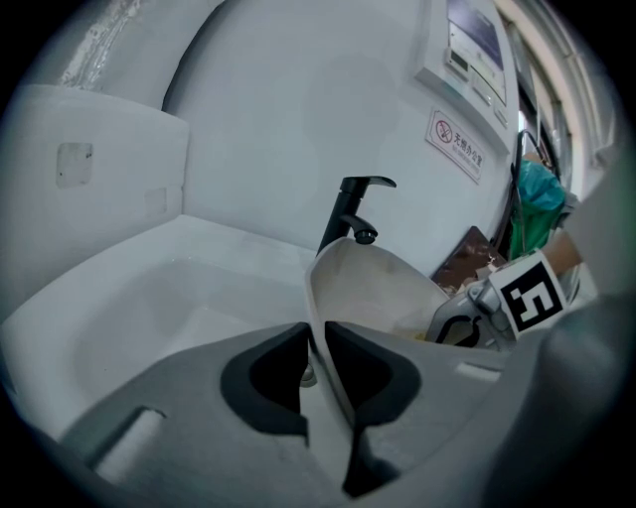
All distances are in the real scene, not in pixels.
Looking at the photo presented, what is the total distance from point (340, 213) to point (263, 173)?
20.0cm

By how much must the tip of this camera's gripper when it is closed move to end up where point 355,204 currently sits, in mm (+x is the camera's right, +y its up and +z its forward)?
(54, 129, 122)

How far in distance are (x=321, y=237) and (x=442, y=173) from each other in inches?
15.00

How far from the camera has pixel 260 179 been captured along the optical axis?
30.2cm

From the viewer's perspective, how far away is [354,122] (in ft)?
0.87

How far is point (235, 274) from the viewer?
0.23 metres

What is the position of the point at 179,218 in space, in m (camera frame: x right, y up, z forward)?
(-0.324, 0.078, 0.276)

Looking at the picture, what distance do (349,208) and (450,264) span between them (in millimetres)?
418

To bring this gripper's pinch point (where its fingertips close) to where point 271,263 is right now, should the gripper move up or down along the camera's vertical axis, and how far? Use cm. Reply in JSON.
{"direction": "up", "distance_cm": 3.1}

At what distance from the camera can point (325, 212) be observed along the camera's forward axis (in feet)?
1.11

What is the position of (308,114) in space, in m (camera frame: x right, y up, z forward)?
(-0.018, 0.295, 0.255)

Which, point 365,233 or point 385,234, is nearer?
point 365,233

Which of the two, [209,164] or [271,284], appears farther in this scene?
[209,164]

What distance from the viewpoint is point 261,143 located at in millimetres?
272

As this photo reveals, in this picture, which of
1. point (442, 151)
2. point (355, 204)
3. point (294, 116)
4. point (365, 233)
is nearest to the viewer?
point (365, 233)

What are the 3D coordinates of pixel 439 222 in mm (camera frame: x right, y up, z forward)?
(359, 85, 362)

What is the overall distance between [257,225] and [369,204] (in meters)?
0.27

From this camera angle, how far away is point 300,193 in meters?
0.32

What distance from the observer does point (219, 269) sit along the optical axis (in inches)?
8.81

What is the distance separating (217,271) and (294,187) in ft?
0.76

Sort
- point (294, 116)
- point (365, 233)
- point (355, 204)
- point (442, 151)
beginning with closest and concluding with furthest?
point (365, 233)
point (355, 204)
point (294, 116)
point (442, 151)

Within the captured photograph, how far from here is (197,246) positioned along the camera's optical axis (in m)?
0.23

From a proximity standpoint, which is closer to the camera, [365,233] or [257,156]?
[365,233]

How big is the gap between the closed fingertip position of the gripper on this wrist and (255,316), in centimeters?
19.5

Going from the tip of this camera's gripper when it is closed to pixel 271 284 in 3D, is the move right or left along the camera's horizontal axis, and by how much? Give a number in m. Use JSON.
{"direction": "left", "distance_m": 0.085}

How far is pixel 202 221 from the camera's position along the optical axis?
0.30 meters

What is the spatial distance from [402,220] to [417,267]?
0.17 m
